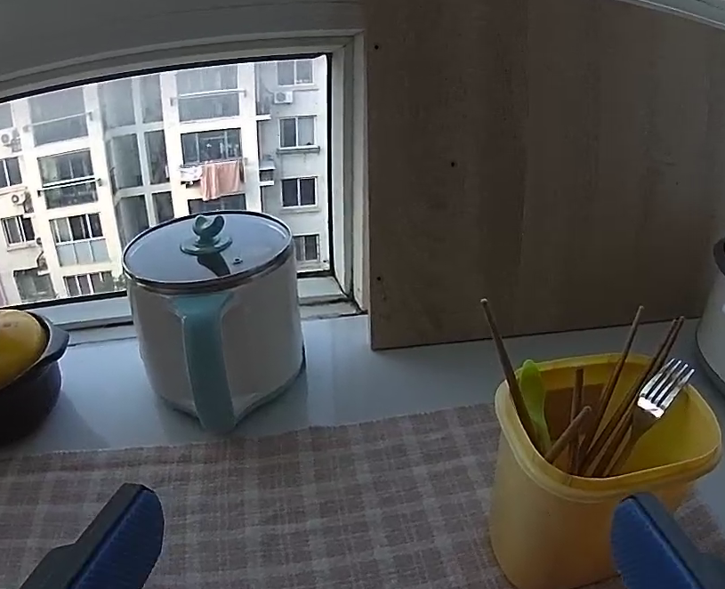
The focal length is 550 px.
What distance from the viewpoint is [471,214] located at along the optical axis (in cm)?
57.7

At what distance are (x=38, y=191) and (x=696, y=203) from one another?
33.09 inches

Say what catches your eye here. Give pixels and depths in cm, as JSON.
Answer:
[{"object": "cloth", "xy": [292, 533], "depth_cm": 39.3}, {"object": "holder", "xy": [591, 489], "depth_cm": 26.2}, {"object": "fork", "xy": [661, 391], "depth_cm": 33.5}, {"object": "leaning wooden board", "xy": [559, 168], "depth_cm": 57.4}]

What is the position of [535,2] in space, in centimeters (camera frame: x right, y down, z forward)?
(18.0, -31.5, 50.4)

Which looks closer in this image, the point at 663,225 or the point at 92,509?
the point at 92,509

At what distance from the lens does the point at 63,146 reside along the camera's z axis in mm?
575

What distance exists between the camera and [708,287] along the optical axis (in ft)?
2.197

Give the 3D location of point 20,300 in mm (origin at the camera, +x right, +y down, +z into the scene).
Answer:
(-474, -1, 652)

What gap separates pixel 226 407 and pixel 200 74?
1.237ft

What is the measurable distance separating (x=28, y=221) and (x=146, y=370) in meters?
0.284

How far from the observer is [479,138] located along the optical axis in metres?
0.549

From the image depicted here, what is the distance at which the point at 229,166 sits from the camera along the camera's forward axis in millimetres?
639

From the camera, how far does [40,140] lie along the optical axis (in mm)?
563

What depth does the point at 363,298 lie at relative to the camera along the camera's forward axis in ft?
2.146

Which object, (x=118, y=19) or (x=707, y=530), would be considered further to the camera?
(x=118, y=19)

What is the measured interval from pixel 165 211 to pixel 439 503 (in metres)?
0.470

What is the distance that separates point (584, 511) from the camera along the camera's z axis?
275 millimetres
